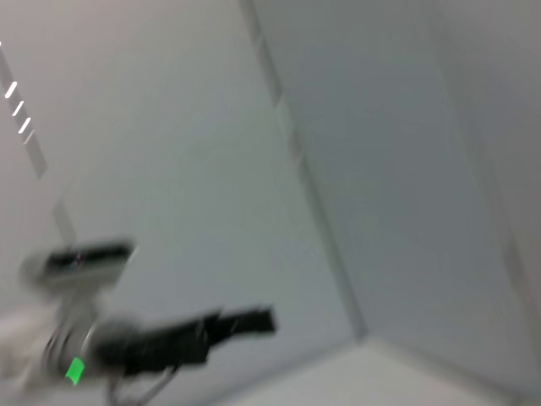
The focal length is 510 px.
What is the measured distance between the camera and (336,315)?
905mm

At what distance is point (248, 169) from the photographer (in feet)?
2.793

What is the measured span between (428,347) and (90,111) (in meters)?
0.611

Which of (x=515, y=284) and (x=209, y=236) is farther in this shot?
(x=209, y=236)

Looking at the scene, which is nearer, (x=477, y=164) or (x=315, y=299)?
(x=477, y=164)

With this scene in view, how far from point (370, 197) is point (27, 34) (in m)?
0.555

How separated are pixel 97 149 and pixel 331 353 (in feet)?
1.655

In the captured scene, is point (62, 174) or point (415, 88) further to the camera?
point (62, 174)

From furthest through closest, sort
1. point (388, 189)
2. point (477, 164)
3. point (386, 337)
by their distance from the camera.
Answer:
point (386, 337) → point (388, 189) → point (477, 164)

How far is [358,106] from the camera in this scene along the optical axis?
26.75 inches

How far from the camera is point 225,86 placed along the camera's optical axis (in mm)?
844

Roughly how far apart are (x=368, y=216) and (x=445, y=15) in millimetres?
321

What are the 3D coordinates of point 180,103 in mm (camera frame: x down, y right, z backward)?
(-161, -153, -818)

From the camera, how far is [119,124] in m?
0.788

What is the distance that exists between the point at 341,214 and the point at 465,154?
29.5 centimetres

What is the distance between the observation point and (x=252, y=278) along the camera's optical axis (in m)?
0.847

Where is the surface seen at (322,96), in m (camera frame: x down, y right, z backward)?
(-0.158, 0.067, -0.746)

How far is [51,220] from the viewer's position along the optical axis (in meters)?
0.751

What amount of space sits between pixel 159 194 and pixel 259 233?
0.176 metres

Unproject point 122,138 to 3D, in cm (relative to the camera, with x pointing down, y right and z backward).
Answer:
(-10.1, -23.6, -78.7)

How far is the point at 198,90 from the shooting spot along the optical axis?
829 millimetres

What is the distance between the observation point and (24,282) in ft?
2.419

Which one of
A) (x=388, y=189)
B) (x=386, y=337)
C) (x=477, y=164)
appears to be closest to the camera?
(x=477, y=164)
